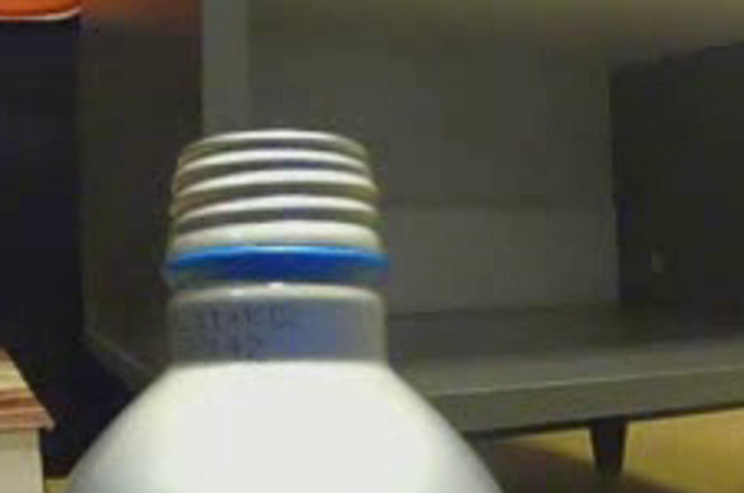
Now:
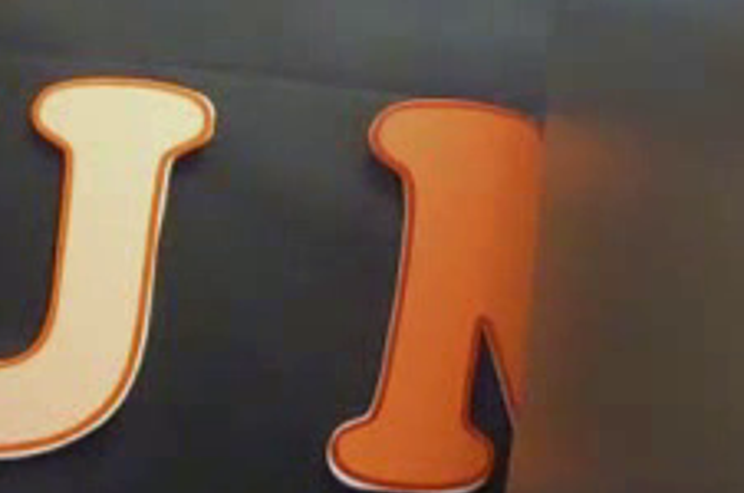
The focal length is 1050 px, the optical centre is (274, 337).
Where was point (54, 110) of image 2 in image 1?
out of view
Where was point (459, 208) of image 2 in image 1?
out of view
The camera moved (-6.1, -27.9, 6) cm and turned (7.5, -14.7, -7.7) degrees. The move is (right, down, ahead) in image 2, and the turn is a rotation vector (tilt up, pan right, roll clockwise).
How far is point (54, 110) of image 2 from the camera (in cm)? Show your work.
Same point in image 1: out of view, so can't triangulate
Depth by eye ≈ 69.9 cm
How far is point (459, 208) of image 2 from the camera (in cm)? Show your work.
Same point in image 1: out of view, so can't triangulate
Depth by eye ≈ 68.3 cm
